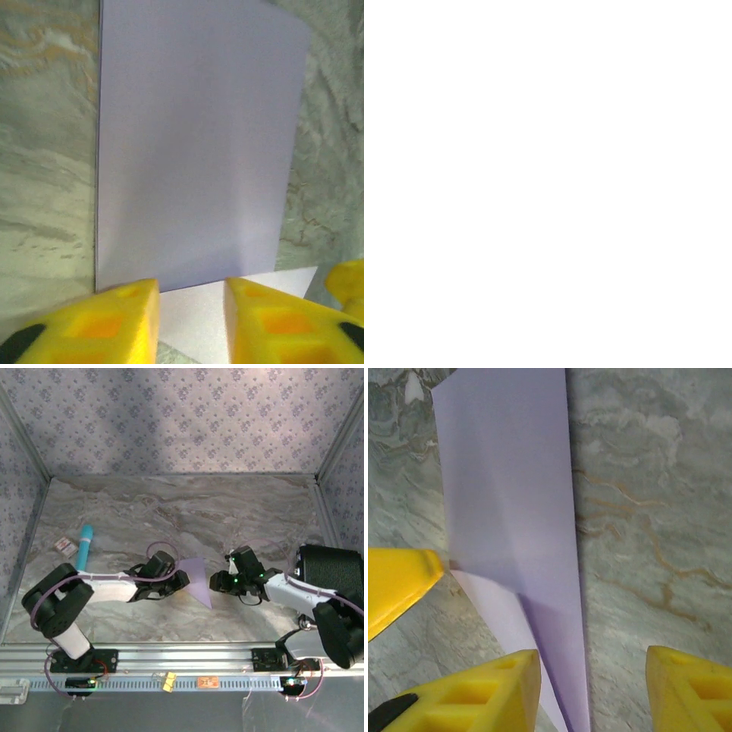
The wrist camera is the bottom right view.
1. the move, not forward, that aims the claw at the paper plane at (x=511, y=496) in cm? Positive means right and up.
(-4.0, +3.4)
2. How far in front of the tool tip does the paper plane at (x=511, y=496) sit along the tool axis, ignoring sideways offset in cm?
7.3
